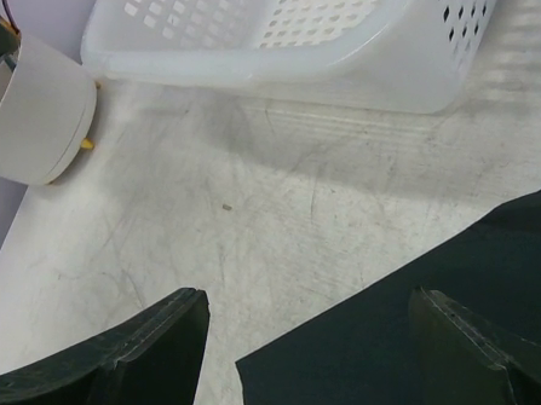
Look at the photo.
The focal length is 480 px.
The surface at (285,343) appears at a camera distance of 260 millimeters.
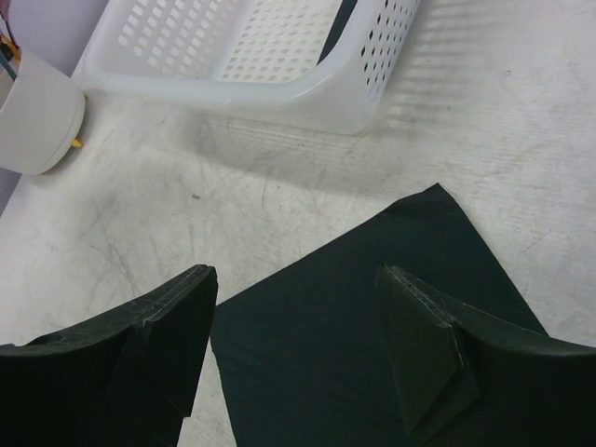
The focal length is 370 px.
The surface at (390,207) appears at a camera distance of 239 millimeters.
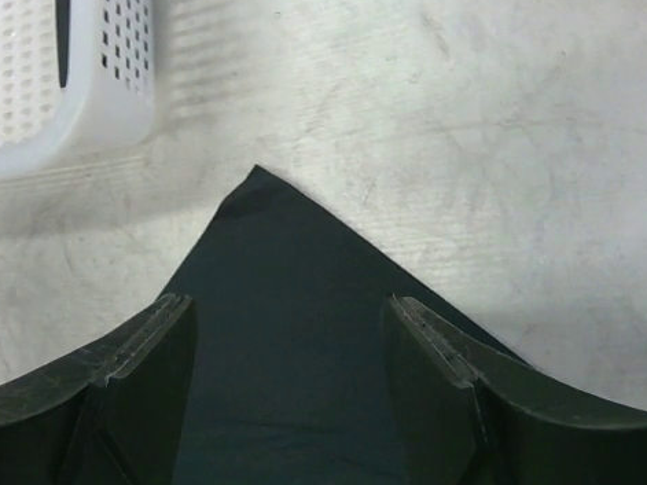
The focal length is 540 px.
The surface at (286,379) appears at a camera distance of 277 millimeters.
